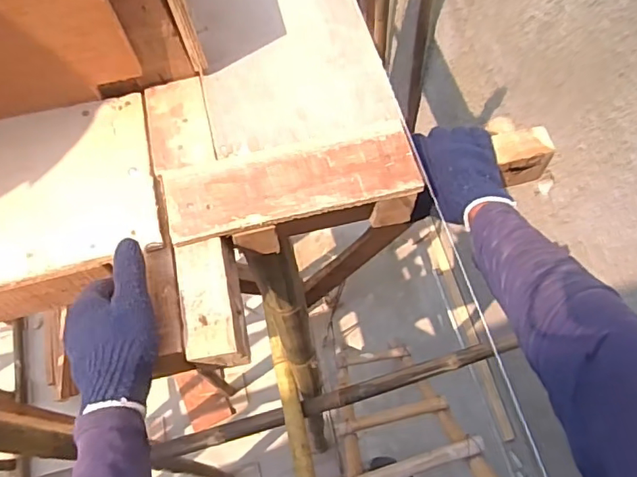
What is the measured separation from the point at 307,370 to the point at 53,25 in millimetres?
1092

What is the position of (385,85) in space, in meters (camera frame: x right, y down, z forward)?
(0.076, -0.172, 0.581)

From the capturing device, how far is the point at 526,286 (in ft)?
1.47

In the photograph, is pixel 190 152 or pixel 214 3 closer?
pixel 190 152

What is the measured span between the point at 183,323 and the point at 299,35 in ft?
1.20

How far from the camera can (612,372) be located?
1.198ft

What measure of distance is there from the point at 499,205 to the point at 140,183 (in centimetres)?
37.1

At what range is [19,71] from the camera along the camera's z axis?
21.22 inches

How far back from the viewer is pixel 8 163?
1.826 feet

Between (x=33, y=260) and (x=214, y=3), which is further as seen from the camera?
(x=214, y=3)

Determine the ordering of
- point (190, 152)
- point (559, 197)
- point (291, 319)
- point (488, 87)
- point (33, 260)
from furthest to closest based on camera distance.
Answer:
point (488, 87) → point (559, 197) → point (291, 319) → point (190, 152) → point (33, 260)

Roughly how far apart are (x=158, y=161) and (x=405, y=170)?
0.849ft

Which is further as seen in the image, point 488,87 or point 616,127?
point 488,87

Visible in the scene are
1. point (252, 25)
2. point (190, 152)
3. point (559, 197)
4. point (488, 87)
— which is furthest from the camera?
point (488, 87)

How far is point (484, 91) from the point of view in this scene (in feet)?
8.73

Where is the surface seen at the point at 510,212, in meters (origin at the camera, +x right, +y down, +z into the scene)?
(0.194, -0.026, 0.517)

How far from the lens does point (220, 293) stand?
49.6 centimetres

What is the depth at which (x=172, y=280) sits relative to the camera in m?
0.50

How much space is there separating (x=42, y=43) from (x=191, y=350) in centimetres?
32.7

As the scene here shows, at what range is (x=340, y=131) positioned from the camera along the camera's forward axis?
1.830ft

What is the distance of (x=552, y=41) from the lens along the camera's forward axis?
81.77 inches

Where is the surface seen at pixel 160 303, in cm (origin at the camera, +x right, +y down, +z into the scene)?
(-14.8, 6.1, 49.1)

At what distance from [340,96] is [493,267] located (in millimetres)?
251
